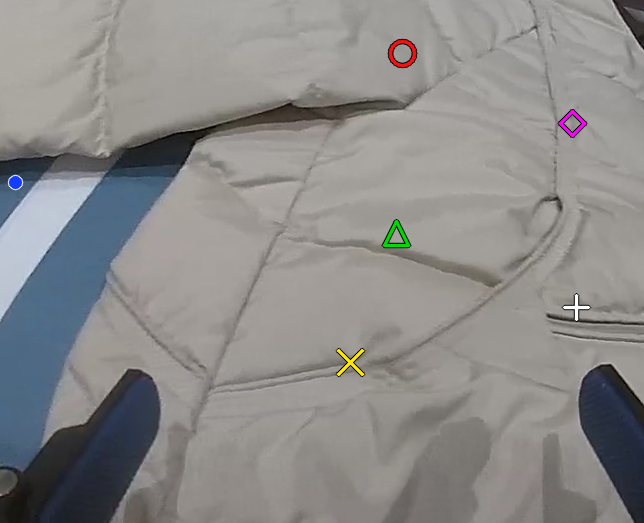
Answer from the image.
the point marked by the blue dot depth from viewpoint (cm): 19.8
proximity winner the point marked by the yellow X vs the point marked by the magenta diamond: point marked by the yellow X
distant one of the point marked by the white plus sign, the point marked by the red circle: point marked by the red circle
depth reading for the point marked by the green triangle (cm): 18.0
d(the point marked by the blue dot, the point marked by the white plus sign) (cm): 24.3
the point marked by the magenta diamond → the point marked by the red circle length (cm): 10.1
